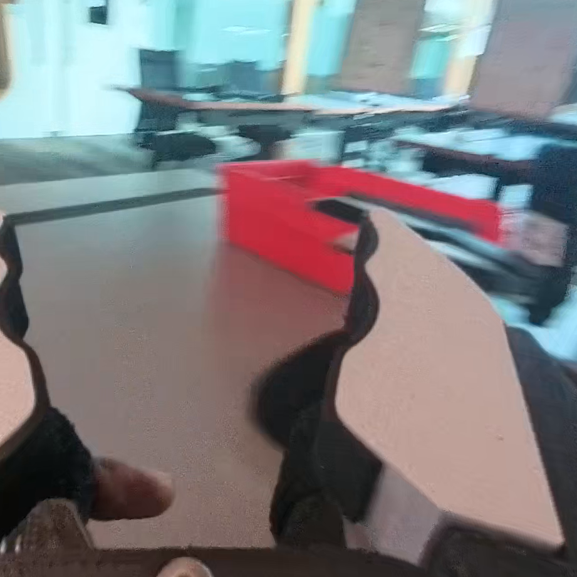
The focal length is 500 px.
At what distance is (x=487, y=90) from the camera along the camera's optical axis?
5.015 feet

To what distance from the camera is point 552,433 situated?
79 millimetres

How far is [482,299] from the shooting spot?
102 mm

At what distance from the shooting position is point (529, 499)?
0.071m

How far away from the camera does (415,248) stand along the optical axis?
0.371 feet

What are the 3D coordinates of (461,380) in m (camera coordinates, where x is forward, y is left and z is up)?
(0.085, -0.024, -0.013)

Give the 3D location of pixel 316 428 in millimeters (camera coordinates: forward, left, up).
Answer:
(300, -11, -76)

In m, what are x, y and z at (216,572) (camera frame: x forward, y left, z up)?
(0.053, 0.008, -0.028)

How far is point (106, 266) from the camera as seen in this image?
1.741 feet

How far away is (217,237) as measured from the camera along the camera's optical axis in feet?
2.267

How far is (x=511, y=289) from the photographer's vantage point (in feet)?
1.122

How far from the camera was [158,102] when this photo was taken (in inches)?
102.68
